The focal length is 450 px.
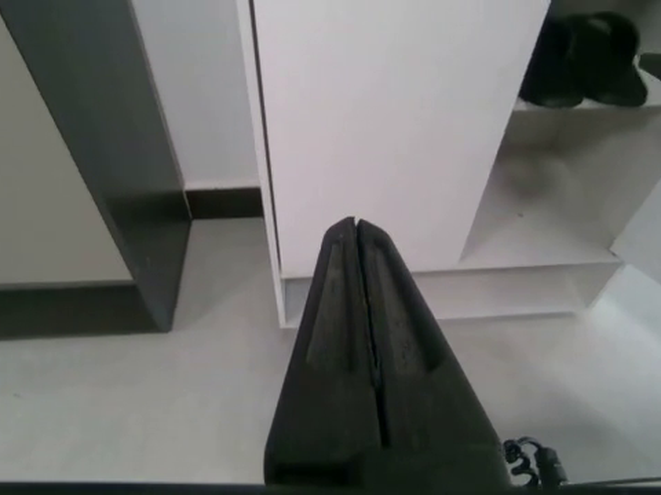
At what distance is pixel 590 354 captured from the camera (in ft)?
1.75

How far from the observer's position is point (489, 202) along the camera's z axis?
53.9 cm

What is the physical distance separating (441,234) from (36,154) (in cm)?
34.9

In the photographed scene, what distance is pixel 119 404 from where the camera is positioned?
0.48 metres

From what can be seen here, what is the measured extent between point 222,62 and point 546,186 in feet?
1.35

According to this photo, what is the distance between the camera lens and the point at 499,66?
310 millimetres

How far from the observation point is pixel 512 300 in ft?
1.82

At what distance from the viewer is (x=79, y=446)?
45.1cm

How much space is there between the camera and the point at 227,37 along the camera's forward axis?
0.49m

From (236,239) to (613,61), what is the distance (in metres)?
0.49

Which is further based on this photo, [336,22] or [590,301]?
[590,301]

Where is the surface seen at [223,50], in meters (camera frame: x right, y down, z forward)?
(-0.119, -0.220, 0.498)

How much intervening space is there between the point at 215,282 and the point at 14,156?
302mm

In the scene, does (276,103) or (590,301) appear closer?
(276,103)

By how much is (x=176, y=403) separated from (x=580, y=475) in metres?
0.42

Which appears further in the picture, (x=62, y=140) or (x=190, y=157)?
(x=190, y=157)

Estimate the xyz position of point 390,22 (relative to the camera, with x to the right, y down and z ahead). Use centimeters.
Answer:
(3.7, -14.1, 28.2)

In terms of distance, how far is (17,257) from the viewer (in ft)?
1.37

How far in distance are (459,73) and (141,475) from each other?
1.516 feet

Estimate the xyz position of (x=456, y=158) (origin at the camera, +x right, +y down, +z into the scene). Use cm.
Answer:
(10.2, -7.2, 36.7)

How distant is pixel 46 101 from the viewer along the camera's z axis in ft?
1.00
